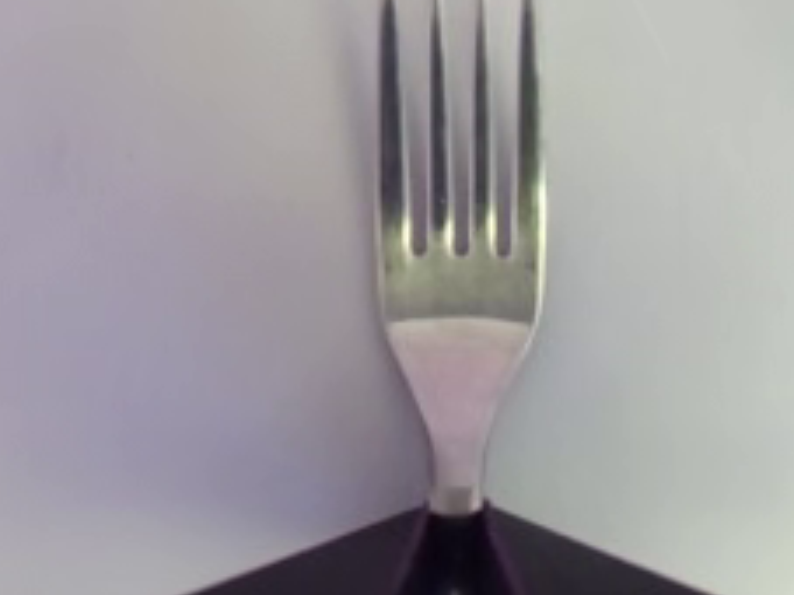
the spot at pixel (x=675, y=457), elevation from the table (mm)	0
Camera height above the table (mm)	116
